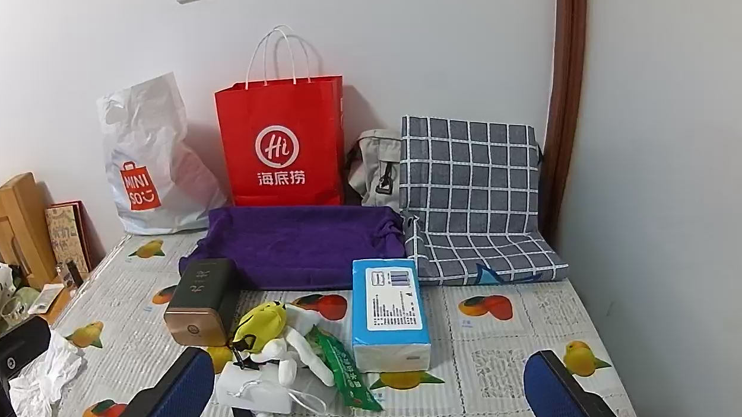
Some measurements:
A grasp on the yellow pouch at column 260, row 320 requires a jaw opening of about 4.0cm.
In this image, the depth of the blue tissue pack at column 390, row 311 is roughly 43.8cm.
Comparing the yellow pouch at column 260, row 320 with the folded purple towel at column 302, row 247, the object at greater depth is the folded purple towel.
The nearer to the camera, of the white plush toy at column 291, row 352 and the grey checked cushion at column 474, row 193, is the white plush toy.
